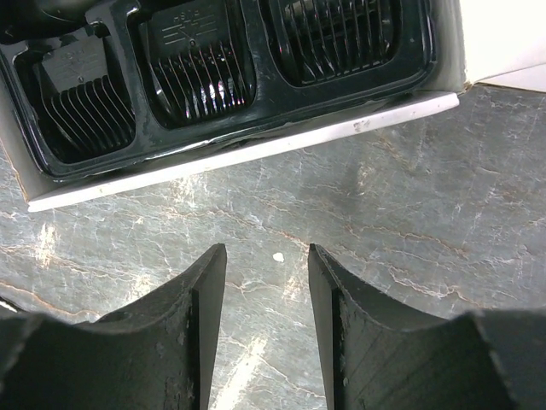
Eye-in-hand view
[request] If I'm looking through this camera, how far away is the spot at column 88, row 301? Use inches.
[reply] About 10.0 in.
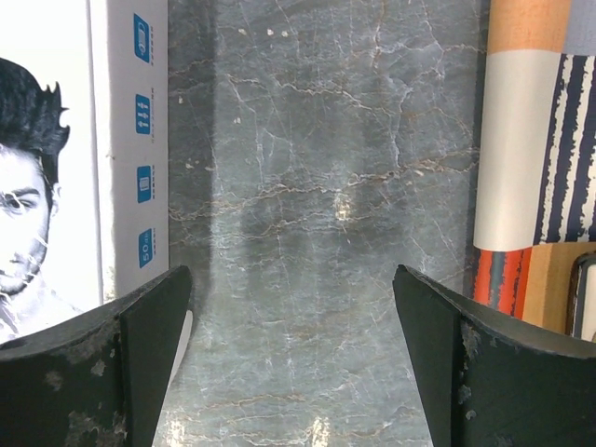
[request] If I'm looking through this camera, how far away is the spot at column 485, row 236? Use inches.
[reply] About 7.1 in.
